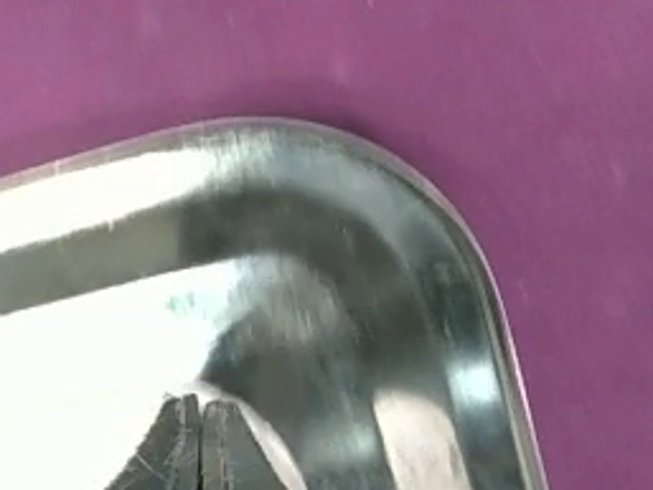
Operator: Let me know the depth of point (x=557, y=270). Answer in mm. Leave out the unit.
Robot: 145
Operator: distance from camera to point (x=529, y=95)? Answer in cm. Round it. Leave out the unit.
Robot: 14
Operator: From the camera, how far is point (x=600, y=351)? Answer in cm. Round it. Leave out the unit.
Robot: 15
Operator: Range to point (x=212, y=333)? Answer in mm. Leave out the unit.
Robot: 151
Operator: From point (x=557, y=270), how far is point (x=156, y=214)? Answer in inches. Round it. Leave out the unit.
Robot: 2
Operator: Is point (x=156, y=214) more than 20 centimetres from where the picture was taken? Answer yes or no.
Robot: no
